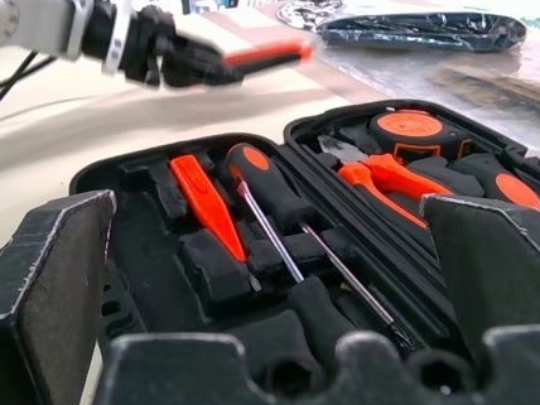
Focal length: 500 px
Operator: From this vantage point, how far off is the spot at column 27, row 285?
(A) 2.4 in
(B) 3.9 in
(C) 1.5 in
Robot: A
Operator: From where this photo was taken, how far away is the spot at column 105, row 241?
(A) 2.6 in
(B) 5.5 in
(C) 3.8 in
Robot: C
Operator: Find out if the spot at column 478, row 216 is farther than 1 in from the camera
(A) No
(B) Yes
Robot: B
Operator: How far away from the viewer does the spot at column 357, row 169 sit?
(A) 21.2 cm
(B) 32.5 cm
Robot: B
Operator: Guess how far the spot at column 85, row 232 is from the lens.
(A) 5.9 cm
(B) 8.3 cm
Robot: B
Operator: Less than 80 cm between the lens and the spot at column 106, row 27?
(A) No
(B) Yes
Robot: B
